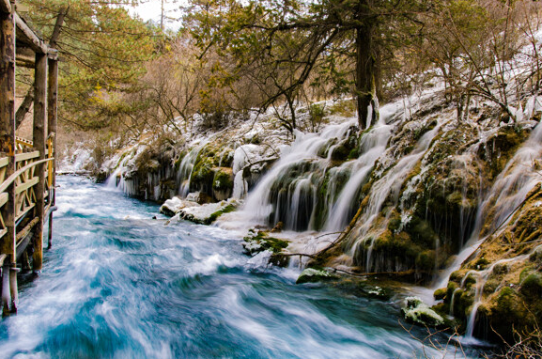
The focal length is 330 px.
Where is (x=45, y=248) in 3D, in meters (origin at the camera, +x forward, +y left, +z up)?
(7.02, 4.77, -1.46)

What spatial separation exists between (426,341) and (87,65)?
1209 cm

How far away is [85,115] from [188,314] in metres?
13.6

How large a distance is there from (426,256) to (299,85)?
615cm

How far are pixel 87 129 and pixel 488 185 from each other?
56.9 ft

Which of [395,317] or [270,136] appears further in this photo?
[270,136]

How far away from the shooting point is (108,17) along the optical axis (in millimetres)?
11196

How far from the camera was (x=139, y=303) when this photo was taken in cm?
495

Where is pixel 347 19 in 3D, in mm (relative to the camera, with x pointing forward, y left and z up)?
(8498, -1933, 4067)

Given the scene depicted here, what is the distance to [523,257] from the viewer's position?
137 inches

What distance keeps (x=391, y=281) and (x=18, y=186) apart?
5360 mm

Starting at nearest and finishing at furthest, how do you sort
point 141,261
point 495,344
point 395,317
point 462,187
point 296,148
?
1. point 495,344
2. point 395,317
3. point 462,187
4. point 141,261
5. point 296,148

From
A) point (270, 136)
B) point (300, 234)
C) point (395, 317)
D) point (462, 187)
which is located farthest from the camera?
point (270, 136)

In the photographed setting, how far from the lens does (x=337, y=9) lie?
25.0 ft

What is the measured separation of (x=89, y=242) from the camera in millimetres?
7492

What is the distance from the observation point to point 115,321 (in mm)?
4334

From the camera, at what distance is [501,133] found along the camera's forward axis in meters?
5.18

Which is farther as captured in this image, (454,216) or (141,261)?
(141,261)

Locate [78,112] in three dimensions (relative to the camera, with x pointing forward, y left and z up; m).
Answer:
(15.15, 8.77, 3.06)

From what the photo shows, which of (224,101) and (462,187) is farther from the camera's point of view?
(224,101)

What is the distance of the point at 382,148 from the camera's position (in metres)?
7.86

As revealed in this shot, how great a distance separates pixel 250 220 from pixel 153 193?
814 centimetres

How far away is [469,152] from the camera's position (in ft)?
17.6
